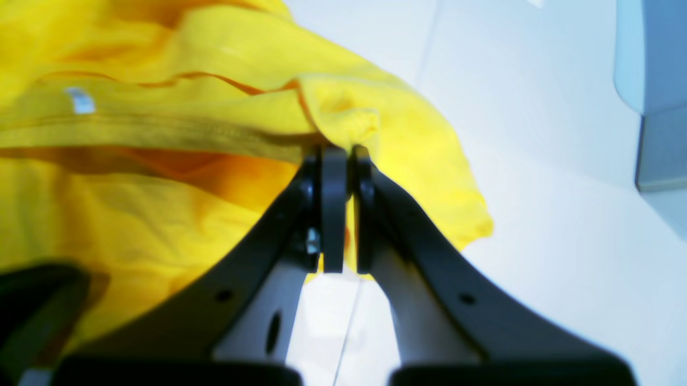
Seen from the camera, the spot at pixel (459, 80) lies at a depth of 294 millimeters.
The spot at pixel (513, 74) and the spot at pixel (665, 303) are 322 millimeters apart.
The range from the camera to the spot at pixel (681, 368) is 328 millimeters.
From the lens, the spot at pixel (513, 74) is about 312 millimeters away.
